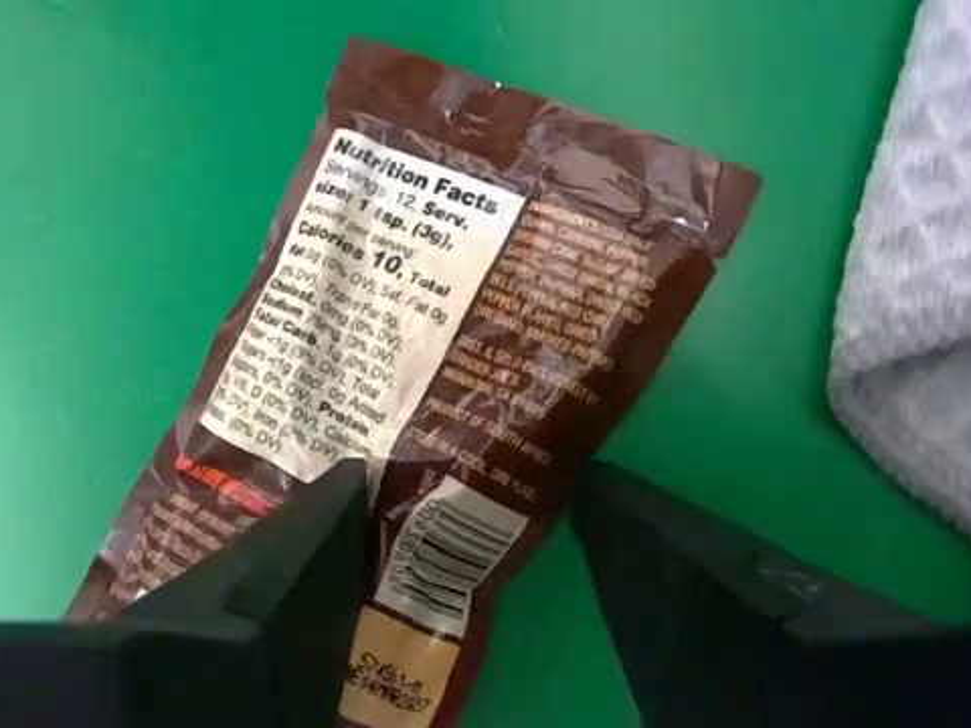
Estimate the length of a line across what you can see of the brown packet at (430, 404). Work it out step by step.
Physical size ≈ 5.9 cm
Edge pixels: (235, 308), (573, 475)
Size in the image = √((573 - 235)² + (475 - 308)²) = 377 px
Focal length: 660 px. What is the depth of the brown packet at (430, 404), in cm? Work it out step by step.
Depth = focal length · physical size / size in the image = 660 · 5.9 / 377 = 10.3 cm
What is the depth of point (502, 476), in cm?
9.4
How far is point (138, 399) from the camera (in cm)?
11.9
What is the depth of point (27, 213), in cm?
11.9
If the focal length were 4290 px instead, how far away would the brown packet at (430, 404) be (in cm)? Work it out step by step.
Depth = focal length · physical size / size in the image = 4290 · 5.9 / 377 = 67.1 cm
